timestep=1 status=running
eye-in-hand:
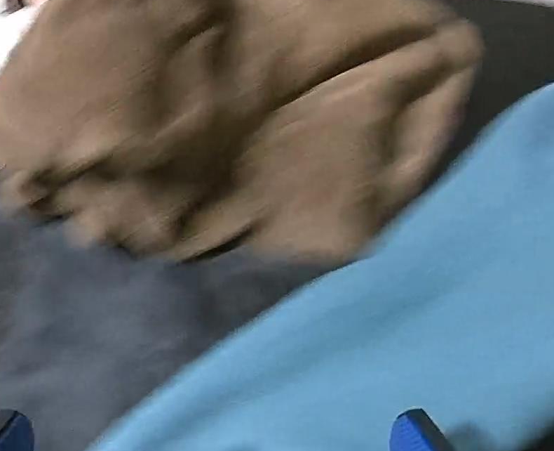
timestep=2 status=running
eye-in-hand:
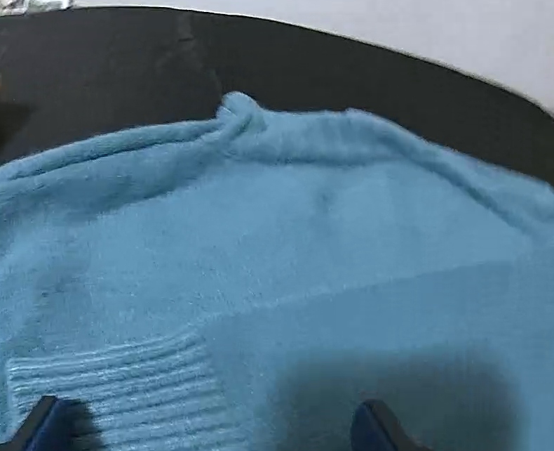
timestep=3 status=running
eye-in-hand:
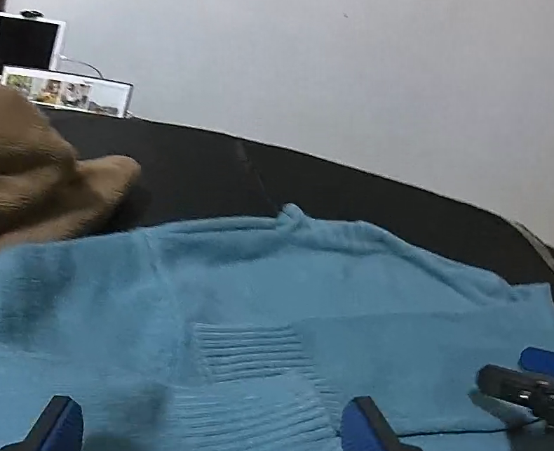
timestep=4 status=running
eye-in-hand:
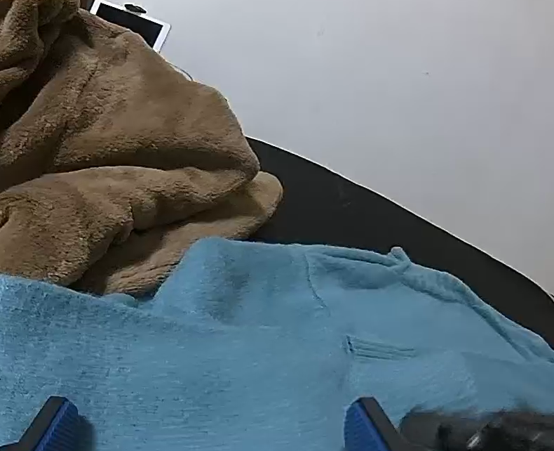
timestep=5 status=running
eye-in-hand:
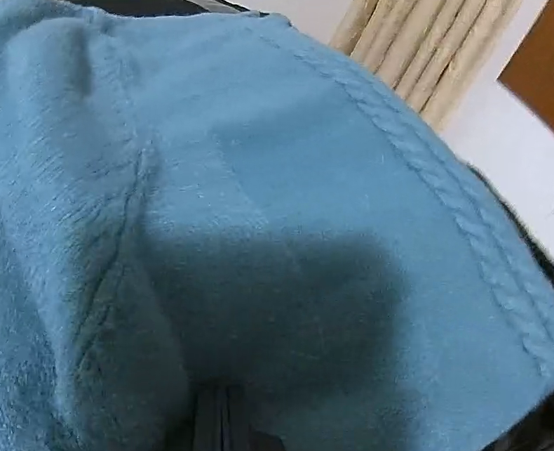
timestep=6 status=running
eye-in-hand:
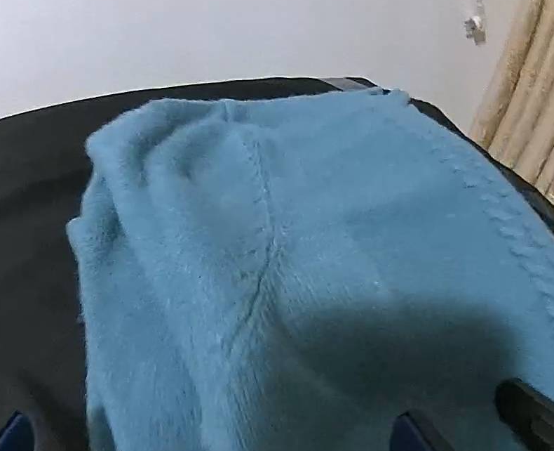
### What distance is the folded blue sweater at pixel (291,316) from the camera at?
5.7 inches

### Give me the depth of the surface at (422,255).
7.0 inches

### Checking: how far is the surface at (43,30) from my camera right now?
25.7 inches

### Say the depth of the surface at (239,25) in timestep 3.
38.2 inches

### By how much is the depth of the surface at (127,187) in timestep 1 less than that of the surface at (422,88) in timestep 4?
32.4 inches

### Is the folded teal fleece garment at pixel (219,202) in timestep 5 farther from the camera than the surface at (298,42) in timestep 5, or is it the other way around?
the surface at (298,42) in timestep 5

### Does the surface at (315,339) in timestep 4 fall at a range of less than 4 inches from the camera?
no

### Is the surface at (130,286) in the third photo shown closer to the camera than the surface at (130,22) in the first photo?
no

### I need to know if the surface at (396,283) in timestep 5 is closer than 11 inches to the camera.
yes

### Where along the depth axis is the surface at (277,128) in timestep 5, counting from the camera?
7.2 inches

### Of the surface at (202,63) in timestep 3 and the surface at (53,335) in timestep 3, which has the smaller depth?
the surface at (53,335) in timestep 3

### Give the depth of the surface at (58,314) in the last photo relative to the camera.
7.1 inches

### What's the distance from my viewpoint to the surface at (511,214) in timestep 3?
45.6 inches

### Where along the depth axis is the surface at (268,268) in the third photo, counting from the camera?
11.2 inches

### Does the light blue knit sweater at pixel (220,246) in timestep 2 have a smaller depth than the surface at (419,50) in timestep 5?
yes

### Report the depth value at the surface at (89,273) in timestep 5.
3.8 inches

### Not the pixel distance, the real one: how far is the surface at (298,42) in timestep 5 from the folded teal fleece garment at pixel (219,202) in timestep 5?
6.1 inches

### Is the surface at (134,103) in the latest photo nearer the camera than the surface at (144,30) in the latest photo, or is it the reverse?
the surface at (134,103) in the latest photo

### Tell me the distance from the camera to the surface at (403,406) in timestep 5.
5.0 inches

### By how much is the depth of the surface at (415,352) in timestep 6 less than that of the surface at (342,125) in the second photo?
3.8 inches

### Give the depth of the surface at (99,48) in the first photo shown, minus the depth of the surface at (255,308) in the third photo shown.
-2.4 inches

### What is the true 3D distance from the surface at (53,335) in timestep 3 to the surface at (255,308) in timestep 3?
4.5 inches

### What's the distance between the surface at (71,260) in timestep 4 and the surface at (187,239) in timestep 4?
3.9 inches

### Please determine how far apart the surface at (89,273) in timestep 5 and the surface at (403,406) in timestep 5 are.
4.1 inches

